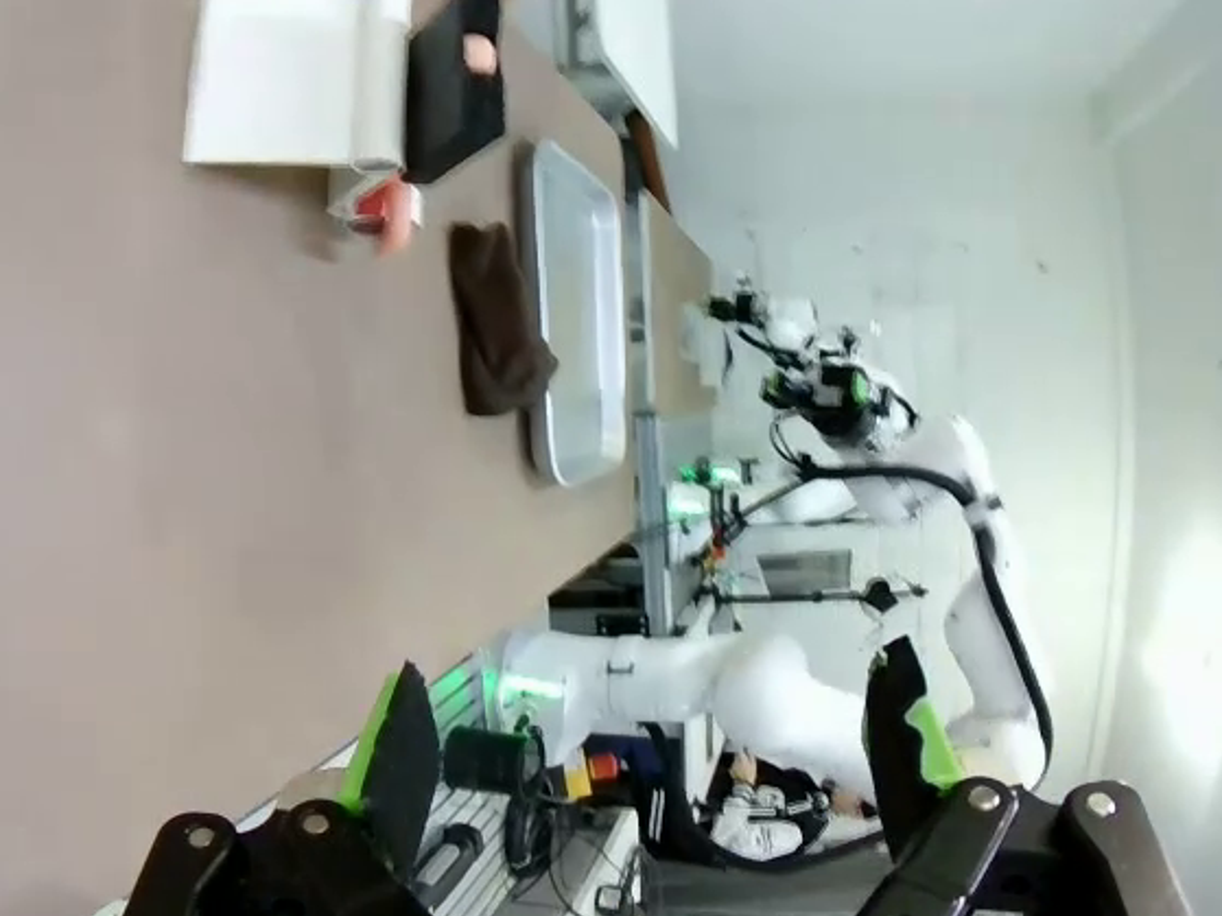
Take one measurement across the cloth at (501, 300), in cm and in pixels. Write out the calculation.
Actual span ≈ 15.5 cm
Opposite edges: (493, 225), (513, 410)
Span in the image = √((513 - 493)² + (410 - 225)²) = 186 px
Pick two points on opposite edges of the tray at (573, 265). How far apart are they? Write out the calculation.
Actual span ≈ 36.4 cm
Opposite edges: (567, 153), (582, 482)
Span in the image = √((582 - 567)² + (482 - 153)²) = 329 px
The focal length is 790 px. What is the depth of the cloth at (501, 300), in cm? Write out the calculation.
Distance from the camera = focal length · actual span / span in the image = 790 · 15.5 / 186 = 65.8 cm
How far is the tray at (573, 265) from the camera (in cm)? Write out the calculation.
Distance from the camera = focal length · actual span / span in the image = 790 · 36.4 / 329 = 87.4 cm
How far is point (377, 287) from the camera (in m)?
0.520
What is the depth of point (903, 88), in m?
3.498
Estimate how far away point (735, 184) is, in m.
3.976
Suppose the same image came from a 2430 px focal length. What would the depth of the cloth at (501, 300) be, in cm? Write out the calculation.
Distance from the camera = focal length · actual span / span in the image = 2430 · 15.5 / 186 = 202.5 cm
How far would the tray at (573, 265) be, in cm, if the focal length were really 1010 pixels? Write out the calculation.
Distance from the camera = focal length · actual span / span in the image = 1010 · 36.4 / 329 = 111.7 cm
